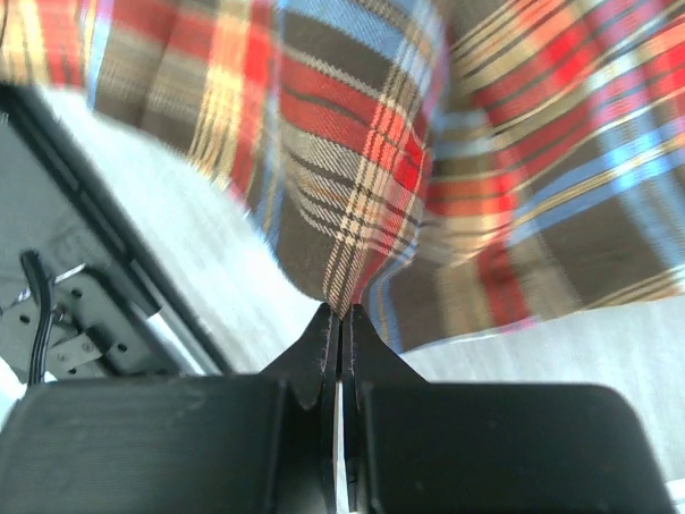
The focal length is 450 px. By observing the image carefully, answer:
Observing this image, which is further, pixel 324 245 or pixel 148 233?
pixel 148 233

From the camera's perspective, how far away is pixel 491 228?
8.73 inches

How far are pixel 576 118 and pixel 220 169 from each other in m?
0.16

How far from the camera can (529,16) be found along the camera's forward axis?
18.2 centimetres

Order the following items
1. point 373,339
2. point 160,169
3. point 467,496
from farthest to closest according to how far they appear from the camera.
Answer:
point 160,169 → point 373,339 → point 467,496

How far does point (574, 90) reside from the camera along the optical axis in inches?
7.64

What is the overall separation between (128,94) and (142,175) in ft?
0.14

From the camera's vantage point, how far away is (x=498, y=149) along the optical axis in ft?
0.68

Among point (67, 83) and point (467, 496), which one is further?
point (67, 83)

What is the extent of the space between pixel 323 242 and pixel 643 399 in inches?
9.72

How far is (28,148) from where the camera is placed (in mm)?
221

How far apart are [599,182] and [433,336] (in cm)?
11.1

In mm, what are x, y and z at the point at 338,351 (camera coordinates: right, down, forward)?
(-1, 21, 100)

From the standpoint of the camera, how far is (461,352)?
0.26 metres

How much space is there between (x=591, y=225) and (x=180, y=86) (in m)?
0.20

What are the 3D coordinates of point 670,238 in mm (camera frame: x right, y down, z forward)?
(155, -9, 204)

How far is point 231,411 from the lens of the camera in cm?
3.4

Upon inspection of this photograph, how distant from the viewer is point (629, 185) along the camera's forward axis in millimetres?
204

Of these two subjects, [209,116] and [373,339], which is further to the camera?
[209,116]

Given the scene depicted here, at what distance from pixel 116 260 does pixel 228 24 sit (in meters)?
0.14

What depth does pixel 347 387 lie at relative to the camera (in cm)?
8.0

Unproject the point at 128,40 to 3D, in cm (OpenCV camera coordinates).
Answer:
(-9.1, -9.2, 18.9)

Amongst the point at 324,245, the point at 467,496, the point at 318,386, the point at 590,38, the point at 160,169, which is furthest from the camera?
the point at 160,169
